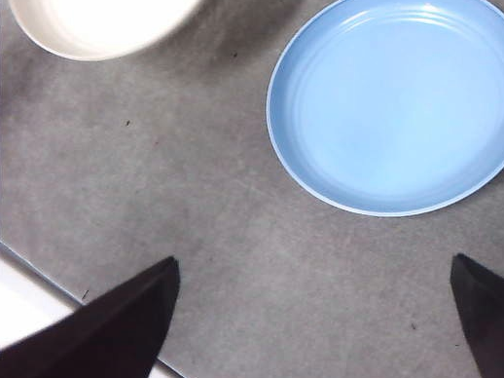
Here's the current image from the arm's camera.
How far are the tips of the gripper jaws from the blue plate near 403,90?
256 mm
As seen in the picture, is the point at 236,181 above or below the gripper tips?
above
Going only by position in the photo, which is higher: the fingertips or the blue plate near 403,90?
the blue plate near 403,90
